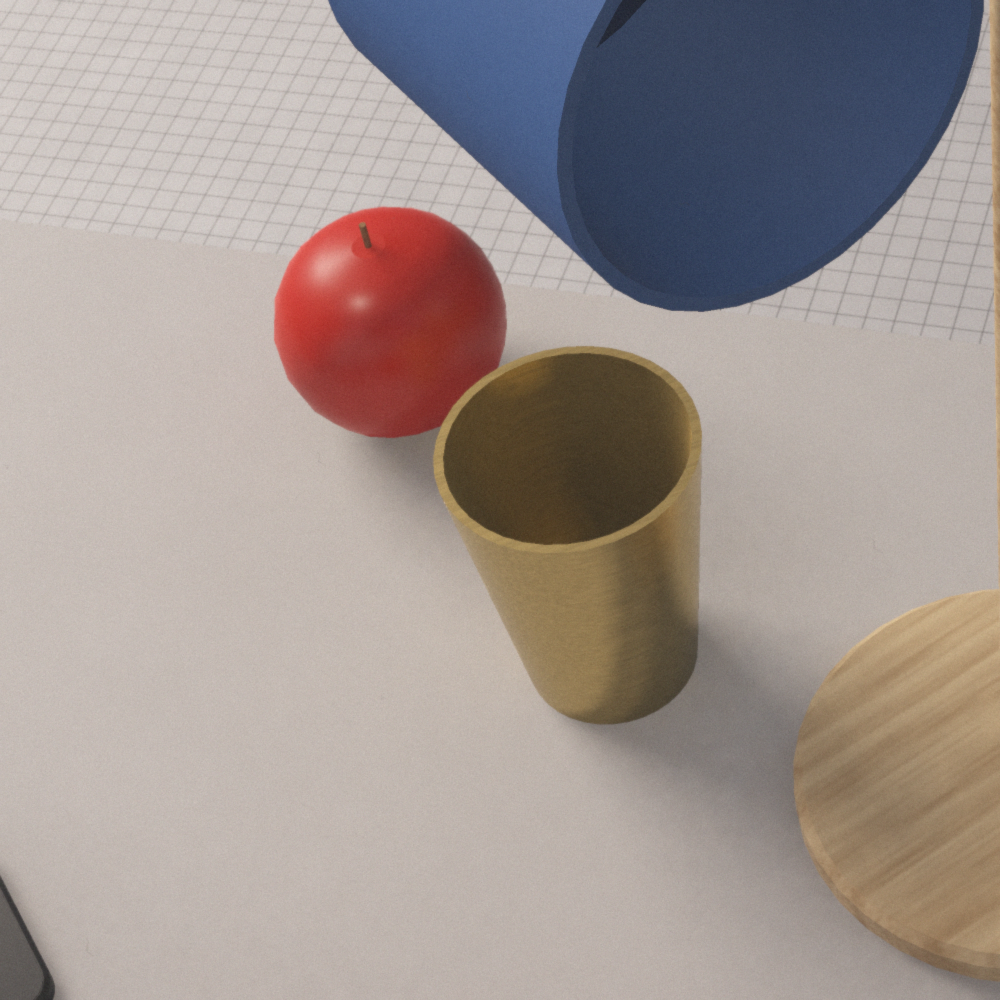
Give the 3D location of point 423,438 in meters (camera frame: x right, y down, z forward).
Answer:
(-0.028, -0.022, 0.889)

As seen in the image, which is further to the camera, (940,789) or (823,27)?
(940,789)

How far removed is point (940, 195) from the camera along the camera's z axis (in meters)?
2.107

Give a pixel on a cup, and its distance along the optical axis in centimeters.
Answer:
(576, 483), 79.5 centimeters

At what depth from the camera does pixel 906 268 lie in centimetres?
205.9

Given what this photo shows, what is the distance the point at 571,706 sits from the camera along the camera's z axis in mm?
792

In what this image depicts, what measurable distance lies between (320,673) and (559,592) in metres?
0.132

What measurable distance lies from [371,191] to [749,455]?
1.410m

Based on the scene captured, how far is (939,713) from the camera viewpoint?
2.500 ft

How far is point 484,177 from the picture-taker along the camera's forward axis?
2216 mm

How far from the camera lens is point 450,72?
0.439 m

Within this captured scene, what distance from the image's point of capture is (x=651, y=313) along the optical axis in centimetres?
91.0

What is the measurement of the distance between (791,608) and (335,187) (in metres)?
1.483

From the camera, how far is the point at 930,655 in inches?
30.57

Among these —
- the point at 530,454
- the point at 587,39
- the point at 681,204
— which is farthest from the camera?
the point at 530,454

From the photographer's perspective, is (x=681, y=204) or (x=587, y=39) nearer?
(x=587, y=39)

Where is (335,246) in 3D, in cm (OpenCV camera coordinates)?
(-5.7, -8.8, 85.1)

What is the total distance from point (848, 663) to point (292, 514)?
21.4 cm
